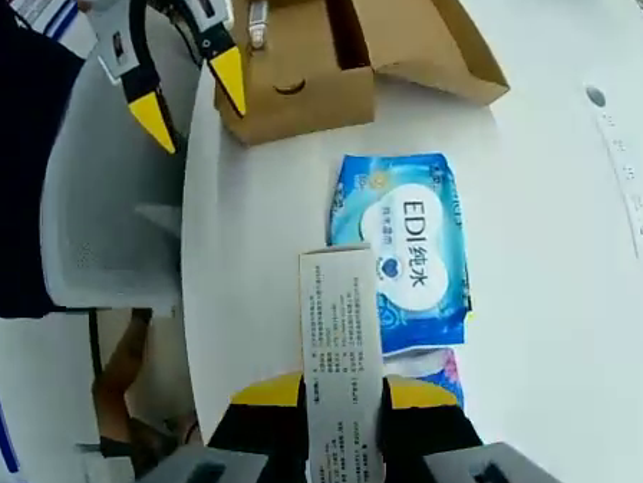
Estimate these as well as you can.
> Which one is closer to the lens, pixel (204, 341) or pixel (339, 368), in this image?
pixel (339, 368)
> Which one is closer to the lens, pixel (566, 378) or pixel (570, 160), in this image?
pixel (566, 378)
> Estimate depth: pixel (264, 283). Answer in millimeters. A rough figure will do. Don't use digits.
three hundred two millimetres
